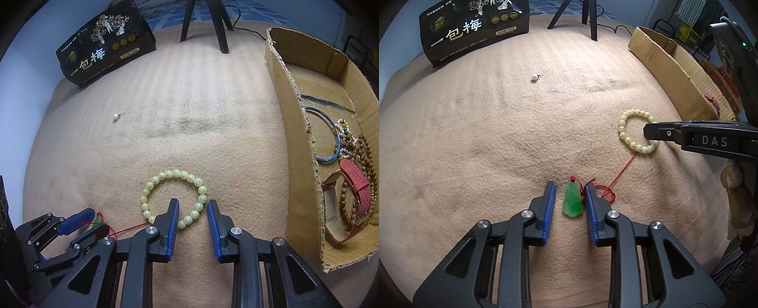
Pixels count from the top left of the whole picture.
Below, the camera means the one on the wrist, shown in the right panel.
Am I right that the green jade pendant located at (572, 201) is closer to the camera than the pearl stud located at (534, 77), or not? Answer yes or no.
yes
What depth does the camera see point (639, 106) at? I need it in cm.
I'd say 17.4 cm.
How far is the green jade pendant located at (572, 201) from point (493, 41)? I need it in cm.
About 33.4 cm.
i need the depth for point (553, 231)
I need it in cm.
Its depth is about 10.5 cm.
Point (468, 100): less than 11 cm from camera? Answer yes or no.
no
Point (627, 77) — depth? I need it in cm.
The depth is 20.1 cm.
